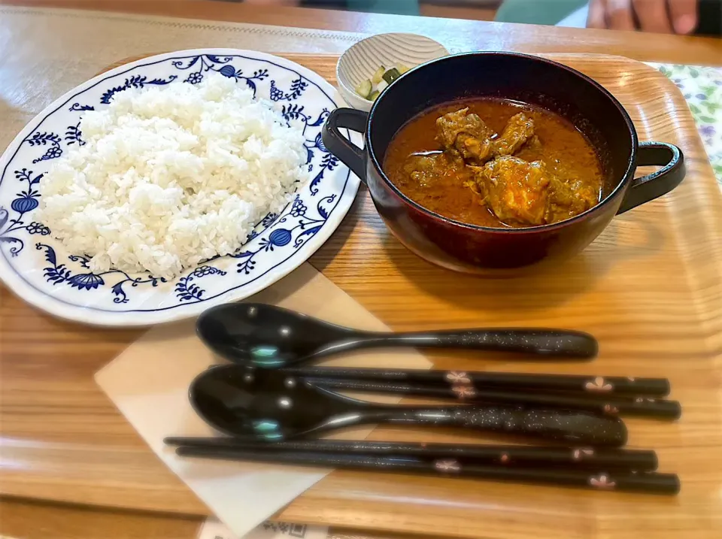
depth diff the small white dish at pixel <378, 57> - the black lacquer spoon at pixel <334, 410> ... 185 mm
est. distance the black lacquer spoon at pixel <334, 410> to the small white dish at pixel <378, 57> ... 285 mm
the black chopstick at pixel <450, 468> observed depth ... 321 mm
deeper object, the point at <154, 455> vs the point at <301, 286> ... the point at <301, 286>
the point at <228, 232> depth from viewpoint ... 397 mm
